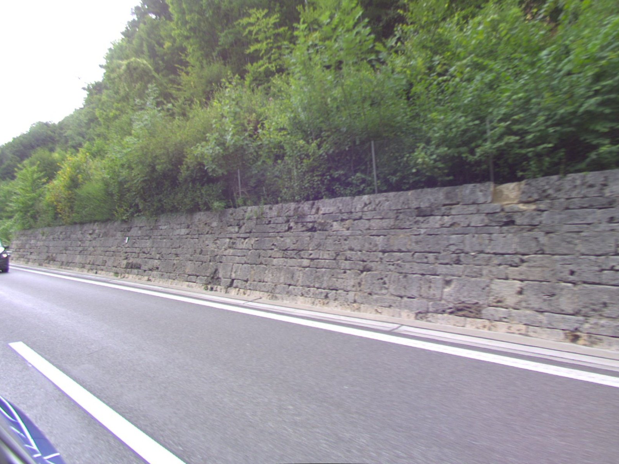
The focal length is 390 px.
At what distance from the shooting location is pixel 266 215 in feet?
32.5

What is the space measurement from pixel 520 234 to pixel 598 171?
1961 mm

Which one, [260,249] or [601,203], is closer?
[601,203]

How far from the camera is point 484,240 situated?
5893mm

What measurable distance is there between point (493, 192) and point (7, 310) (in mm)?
10078

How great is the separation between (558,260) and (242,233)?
7.39m

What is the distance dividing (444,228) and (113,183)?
14.3 m

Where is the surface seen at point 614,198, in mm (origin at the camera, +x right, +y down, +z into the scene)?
(4047, -436, 4938)

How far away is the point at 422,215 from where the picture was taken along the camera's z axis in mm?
6830

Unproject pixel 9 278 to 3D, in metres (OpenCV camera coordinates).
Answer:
(-12.48, 1.91, 16.68)

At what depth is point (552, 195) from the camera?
546cm

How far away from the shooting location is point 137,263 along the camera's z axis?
1427 centimetres

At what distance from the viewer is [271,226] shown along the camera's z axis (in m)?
9.66

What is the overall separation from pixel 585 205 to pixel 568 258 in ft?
2.46

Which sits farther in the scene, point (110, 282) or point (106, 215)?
point (106, 215)

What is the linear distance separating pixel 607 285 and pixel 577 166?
1920 millimetres

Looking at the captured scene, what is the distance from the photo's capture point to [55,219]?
23.3 metres

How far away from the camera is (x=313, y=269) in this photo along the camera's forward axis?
8265 millimetres

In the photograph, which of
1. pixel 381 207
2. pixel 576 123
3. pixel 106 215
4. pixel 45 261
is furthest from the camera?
pixel 45 261

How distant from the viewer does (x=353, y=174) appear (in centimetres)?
865

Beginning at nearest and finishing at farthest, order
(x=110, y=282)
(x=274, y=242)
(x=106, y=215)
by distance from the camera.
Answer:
(x=274, y=242) < (x=110, y=282) < (x=106, y=215)

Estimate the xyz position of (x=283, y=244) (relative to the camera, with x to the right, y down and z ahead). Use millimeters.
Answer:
(-605, 281, 9123)

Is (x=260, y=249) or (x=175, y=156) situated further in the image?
(x=175, y=156)
